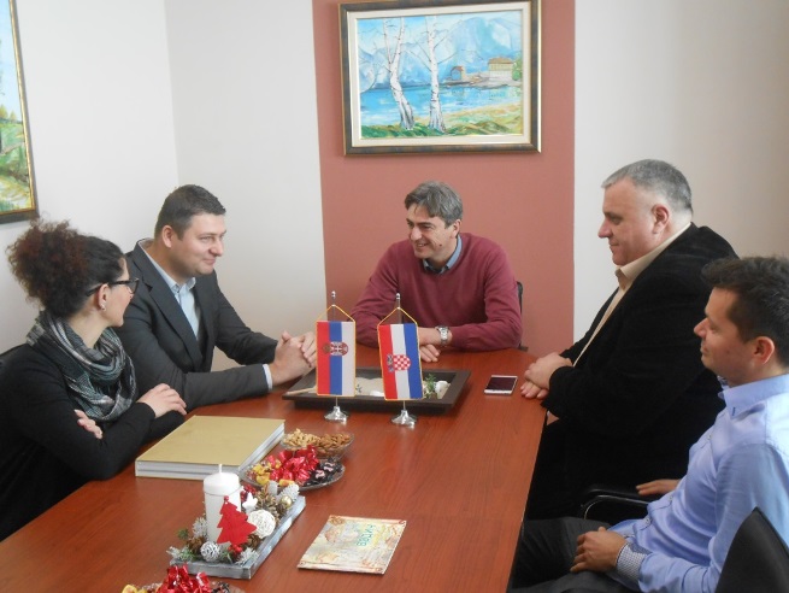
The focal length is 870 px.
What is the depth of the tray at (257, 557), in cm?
154.7
